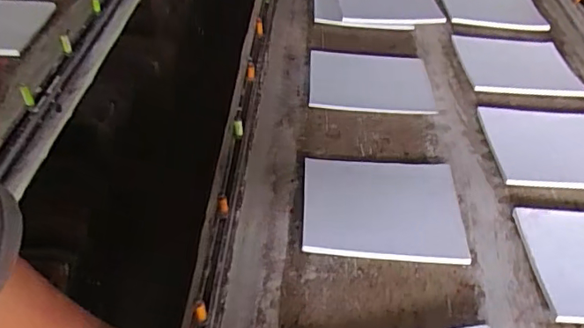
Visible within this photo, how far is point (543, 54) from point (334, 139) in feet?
2.00

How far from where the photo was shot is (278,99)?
1.08m

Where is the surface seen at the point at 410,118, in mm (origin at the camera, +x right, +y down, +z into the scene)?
(241, -93, 1046)

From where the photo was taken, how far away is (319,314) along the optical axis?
2.436 feet

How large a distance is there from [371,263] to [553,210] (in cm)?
34.3

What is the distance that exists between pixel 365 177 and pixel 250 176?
201mm

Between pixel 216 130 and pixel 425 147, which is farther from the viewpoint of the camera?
pixel 216 130

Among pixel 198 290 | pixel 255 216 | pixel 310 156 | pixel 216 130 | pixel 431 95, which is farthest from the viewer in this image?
pixel 216 130

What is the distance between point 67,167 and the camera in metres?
1.56

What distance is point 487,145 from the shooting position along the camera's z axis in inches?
39.62

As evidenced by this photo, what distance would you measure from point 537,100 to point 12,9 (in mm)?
1165

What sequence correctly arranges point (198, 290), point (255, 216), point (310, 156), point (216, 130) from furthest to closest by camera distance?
point (216, 130) > point (310, 156) > point (255, 216) > point (198, 290)

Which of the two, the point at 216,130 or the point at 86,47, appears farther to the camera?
the point at 216,130

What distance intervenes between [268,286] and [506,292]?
35.8 centimetres

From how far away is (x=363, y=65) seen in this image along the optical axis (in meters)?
1.14

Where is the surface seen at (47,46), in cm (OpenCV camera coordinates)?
(-48.5, -23.5, 108.1)

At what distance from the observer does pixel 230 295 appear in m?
0.76

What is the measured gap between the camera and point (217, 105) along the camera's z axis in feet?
5.94

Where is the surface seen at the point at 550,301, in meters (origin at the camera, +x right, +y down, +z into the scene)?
(0.385, 0.205, 0.758)

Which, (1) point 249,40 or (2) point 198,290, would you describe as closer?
(2) point 198,290

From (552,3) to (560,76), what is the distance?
0.39 m

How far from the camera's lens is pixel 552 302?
754 mm

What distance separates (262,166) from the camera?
3.093 ft
